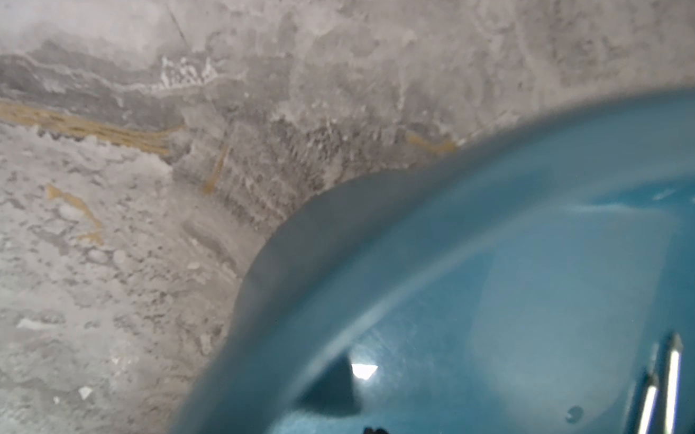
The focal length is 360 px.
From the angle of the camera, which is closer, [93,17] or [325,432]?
[93,17]

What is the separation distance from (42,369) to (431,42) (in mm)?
122

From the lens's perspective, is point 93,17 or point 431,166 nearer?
point 93,17

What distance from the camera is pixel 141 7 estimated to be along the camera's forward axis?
0.231 ft

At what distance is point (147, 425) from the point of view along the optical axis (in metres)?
0.088

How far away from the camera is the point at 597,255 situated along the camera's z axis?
0.105 metres

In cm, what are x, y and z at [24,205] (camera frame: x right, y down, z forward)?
(-7.3, -0.3, 7.0)

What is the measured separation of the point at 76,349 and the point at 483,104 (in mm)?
118

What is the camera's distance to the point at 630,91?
0.109 m

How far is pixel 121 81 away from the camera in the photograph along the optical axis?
7.2cm

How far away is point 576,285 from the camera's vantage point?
10.7 cm

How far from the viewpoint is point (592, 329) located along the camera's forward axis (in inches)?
4.44

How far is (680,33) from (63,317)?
0.560 ft

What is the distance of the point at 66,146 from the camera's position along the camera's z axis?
7.0 cm

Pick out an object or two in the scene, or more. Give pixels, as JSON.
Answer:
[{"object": "storage box", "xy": [392, 246]}]

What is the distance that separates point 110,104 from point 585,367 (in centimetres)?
14.5

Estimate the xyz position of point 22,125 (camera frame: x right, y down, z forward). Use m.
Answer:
(-0.070, -0.019, 0.067)
